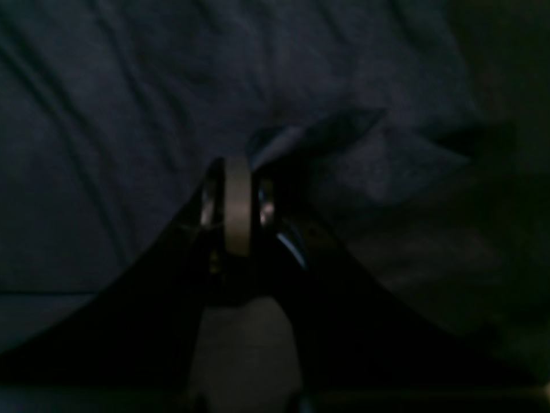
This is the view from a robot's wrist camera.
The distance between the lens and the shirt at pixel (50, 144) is 183 mm.
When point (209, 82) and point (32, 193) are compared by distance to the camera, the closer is point (209, 82).
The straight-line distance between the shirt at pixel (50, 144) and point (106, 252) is 76 mm.
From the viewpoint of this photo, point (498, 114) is 131 mm away.
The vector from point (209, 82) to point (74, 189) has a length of 112 mm.
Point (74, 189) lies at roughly 189 mm from the camera.
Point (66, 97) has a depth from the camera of 172 mm.
